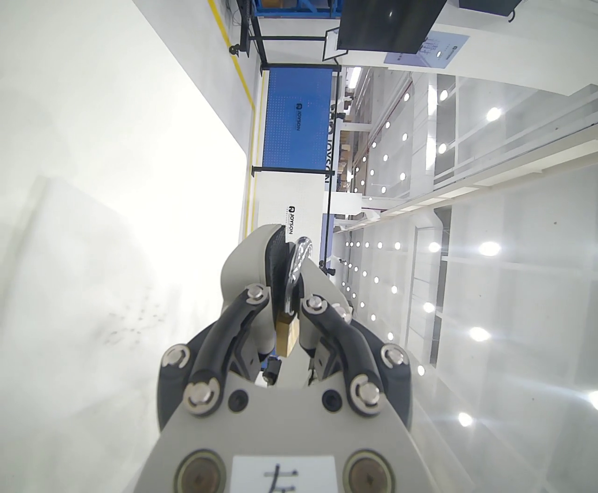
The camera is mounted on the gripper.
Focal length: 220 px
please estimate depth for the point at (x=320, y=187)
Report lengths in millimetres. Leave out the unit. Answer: 3236
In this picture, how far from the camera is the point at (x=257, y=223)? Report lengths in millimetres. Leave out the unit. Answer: 3405
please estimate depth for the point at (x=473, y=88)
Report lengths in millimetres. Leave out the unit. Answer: 4913
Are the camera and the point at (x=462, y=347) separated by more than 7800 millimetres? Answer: no
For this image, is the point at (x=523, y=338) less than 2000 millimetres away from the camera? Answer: no
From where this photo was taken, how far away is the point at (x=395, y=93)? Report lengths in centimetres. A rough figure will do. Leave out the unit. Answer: 710
